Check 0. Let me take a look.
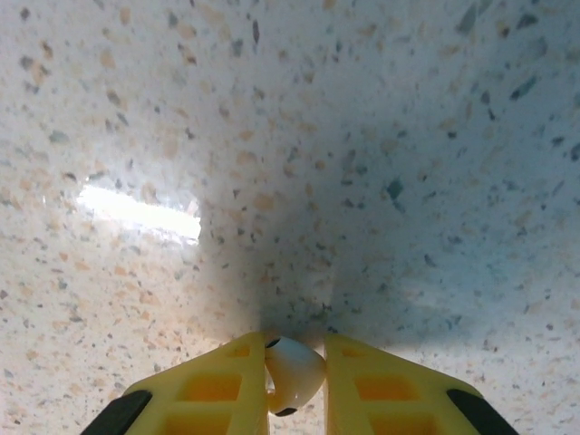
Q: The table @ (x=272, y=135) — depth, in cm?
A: 6.8 cm
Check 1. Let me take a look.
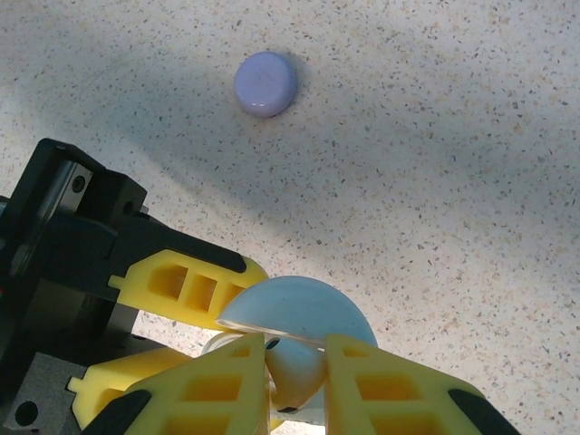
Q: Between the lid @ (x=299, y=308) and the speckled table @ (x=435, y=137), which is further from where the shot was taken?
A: the speckled table
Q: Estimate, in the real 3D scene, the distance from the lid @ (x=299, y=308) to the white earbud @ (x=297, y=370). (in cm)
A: 1.6 cm
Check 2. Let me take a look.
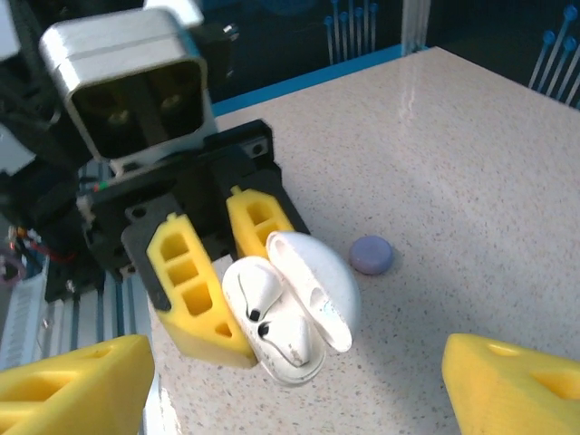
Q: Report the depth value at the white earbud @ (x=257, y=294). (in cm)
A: 12.1 cm
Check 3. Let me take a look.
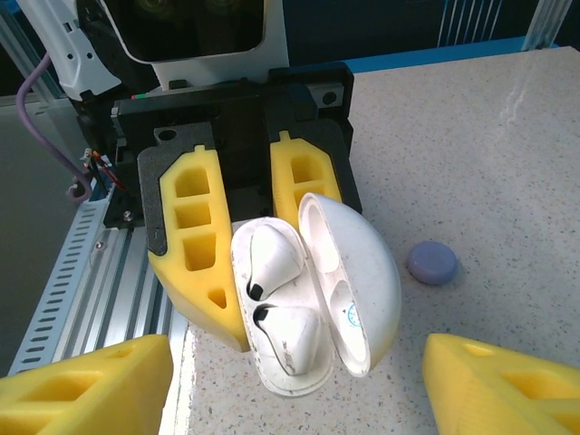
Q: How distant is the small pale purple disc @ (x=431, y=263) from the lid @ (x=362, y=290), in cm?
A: 30.9 cm
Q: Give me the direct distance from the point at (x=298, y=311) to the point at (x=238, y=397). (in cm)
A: 26.1 cm
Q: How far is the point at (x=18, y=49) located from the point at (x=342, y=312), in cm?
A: 81.8 cm
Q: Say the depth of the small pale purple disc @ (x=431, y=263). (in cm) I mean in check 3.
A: 36.0 cm
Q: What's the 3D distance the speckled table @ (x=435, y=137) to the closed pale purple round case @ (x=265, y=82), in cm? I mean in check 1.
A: 12.9 cm
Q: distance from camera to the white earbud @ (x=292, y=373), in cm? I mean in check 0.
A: 8.3 cm
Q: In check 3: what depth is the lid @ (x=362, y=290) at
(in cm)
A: 8.0 cm
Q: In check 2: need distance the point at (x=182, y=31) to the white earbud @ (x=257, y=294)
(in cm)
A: 8.8 cm
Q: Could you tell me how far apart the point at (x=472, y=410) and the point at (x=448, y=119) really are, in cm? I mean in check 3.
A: 56.8 cm
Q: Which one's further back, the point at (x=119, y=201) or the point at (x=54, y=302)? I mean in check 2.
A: the point at (x=54, y=302)
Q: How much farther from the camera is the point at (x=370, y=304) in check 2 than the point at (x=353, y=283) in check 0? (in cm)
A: 29.5 cm
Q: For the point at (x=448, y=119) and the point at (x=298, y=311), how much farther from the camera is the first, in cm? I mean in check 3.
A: 46.9 cm
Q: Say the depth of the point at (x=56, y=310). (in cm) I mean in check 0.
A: 9.2 cm
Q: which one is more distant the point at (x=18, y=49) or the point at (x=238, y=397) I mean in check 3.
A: the point at (x=18, y=49)
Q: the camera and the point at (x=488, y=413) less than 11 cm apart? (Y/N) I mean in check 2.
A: Y
